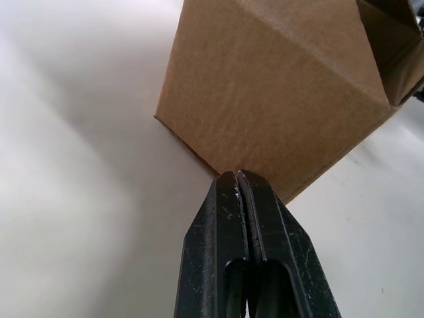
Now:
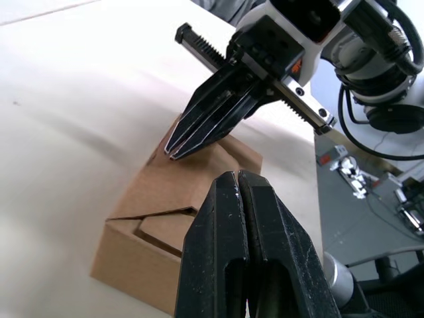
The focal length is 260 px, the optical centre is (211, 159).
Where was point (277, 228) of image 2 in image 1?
on the gripper
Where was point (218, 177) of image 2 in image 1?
on the gripper
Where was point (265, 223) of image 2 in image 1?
on the gripper
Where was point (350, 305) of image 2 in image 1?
out of view
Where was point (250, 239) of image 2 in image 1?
on the gripper
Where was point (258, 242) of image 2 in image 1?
on the gripper
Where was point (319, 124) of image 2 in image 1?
out of view
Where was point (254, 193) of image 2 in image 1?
on the gripper
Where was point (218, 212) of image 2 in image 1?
on the gripper
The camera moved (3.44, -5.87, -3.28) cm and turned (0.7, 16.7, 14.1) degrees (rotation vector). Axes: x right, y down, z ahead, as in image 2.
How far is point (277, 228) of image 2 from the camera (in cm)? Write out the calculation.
Match in image 1: it moves with the camera, so can't triangulate
Estimated depth ≈ 6.2 cm
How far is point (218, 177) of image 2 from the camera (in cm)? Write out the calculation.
Match in image 1: it moves with the camera, so can't triangulate
Estimated depth ≈ 8.2 cm
